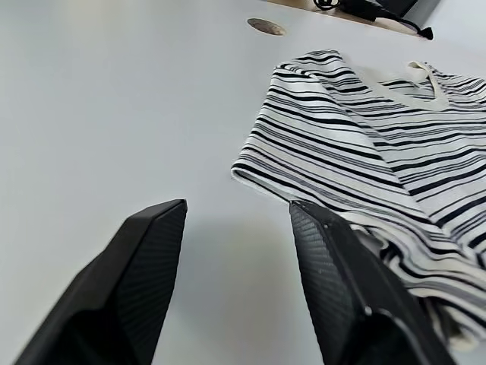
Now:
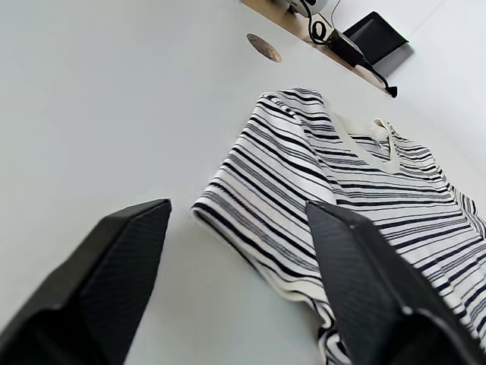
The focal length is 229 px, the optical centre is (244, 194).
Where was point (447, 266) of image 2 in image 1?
out of view
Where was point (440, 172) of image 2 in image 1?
out of view
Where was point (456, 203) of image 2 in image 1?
out of view
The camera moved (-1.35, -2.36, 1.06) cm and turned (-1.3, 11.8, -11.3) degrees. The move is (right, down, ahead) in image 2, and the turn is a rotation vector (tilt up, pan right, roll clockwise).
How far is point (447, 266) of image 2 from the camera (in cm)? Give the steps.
In image 1: out of view, so can't triangulate
Depth by eye ≈ 19.9 cm
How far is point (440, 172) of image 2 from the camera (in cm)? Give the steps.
In image 1: out of view, so can't triangulate
Depth by eye ≈ 36.6 cm
